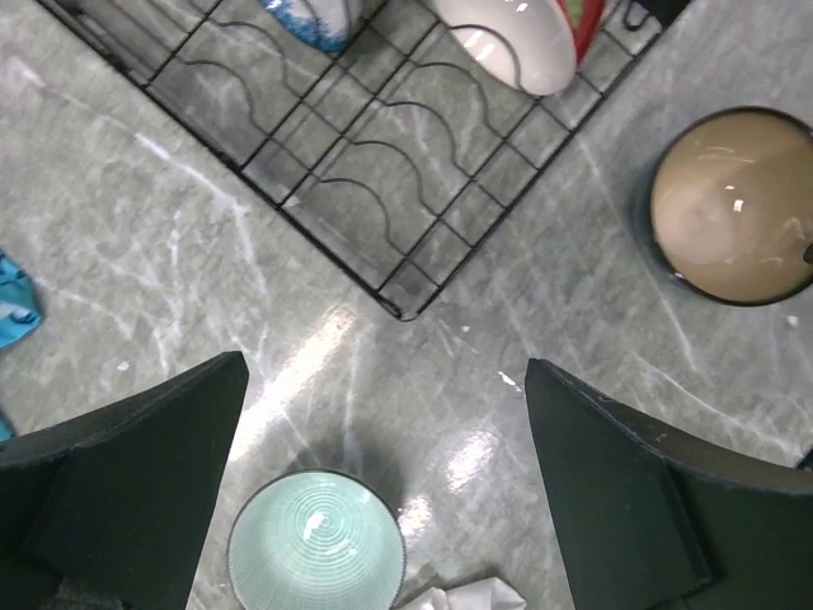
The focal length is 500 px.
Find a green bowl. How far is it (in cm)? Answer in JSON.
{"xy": [315, 540], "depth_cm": 34.3}
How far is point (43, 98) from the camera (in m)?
0.368
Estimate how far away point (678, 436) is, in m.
0.089
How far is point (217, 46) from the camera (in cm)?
36.7
